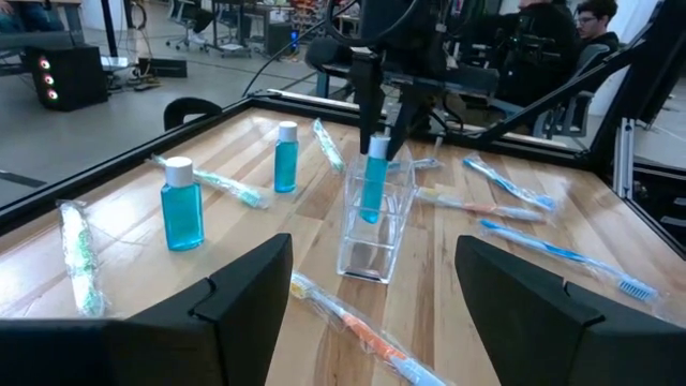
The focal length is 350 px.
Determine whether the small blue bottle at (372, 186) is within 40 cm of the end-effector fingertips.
Yes
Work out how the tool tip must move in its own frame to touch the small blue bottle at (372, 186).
Right: 1.6 cm, down: 5.4 cm, forward: 23.3 cm
